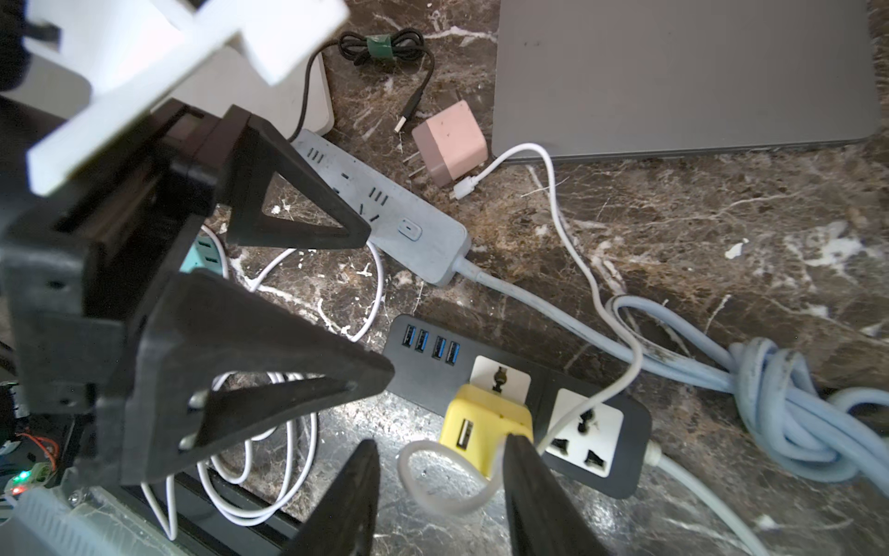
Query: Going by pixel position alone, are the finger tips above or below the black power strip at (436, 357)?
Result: Below.
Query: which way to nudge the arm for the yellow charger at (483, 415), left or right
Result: Right.
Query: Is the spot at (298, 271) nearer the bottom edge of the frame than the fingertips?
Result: No.
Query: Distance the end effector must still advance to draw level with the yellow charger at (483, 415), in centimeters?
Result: 3.9 centimeters.
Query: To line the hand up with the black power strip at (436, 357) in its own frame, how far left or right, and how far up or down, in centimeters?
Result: Left by 0.5 centimeters and down by 4.5 centimeters.
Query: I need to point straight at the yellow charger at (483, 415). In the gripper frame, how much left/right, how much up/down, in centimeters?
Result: Right by 1.8 centimeters and down by 2.9 centimeters.
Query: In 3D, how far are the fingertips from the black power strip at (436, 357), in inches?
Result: 4.1 inches.
